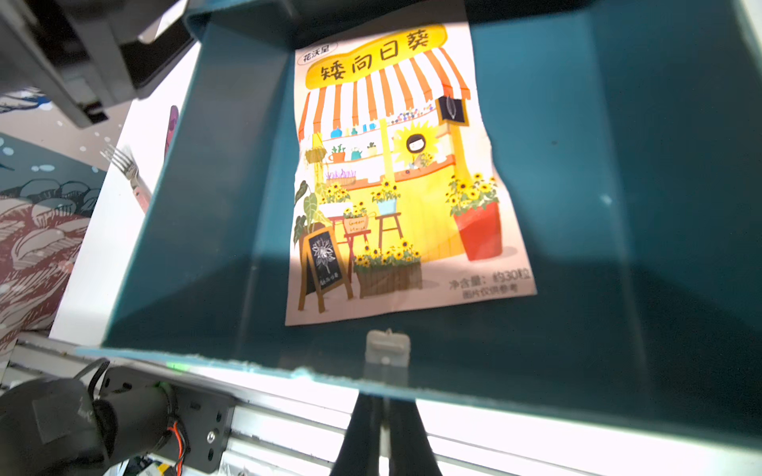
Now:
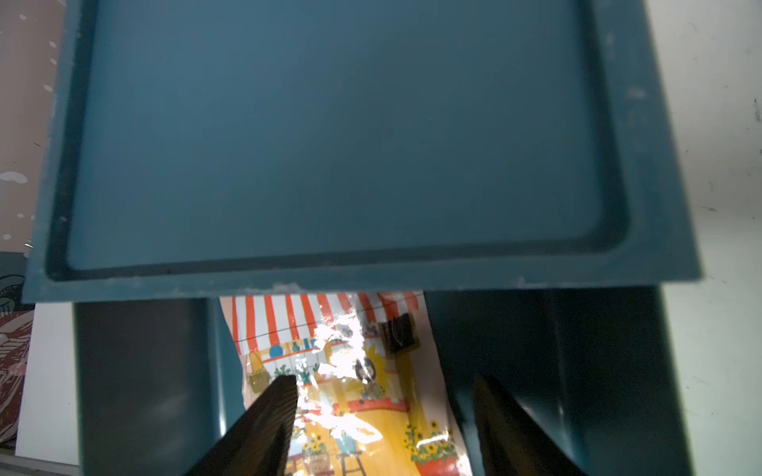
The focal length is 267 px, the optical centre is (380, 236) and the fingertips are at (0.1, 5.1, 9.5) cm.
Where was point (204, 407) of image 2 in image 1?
[256, 195]
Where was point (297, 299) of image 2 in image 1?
[363, 91]
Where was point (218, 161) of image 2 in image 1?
out of view
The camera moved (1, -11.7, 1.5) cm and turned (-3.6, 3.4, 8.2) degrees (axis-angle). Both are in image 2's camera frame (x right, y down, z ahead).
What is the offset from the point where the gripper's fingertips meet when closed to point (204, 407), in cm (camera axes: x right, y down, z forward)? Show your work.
Match in image 1: (256, 195)
Lens distortion: small
Corrected for the turn = (256, 195) rotated by (3.6, -3.4, -8.2) degrees = (229, 196)
Parallax in y = 196 − 407 = -211 px
Pixels from centre = 196 − 236 = -40 px
Depth = (focal length × move down − pixels from centre × move ahead) ÷ parallax = (267 × (-11.7) − (-40) × 1.5) ÷ (-211) = (-3123.9 − (-60)) ÷ (-211) = -3063.9 ÷ (-211) = 14.5 cm
Right of the camera ≈ -9.6 cm
Down from the camera ≈ 8.7 cm
Offset = (right, down, depth) − fingertips = (-9.6, 8.7, 14.5) − (0.1, 5.1, 9.5) = (-9.7, 3.6, 5.0) cm
Between the fingers? no
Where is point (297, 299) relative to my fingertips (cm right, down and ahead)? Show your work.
Match in image 1: (363, 91)
Lens distortion: small
Corrected for the turn = (363, 91) rotated by (3.6, -3.4, -8.2) degrees = (323, 73)
Parallax in y = 73 − 299 = -226 px
Pixels from centre = 73 − 236 = -163 px
Depth = (focal length × move down − pixels from centre × move ahead) ÷ parallax = (267 × (-11.7) − (-163) × 1.5) ÷ (-226) = (-3123.9 − (-244.5)) ÷ (-226) = -2879.4 ÷ (-226) = 12.7 cm
Right of the camera ≈ -4.0 cm
Down from the camera ≈ 2.8 cm
Offset = (right, down, depth) − fingertips = (-4.0, 2.8, 12.7) − (0.1, 5.1, 9.5) = (-4.1, -2.3, 3.2) cm
Between the fingers? no
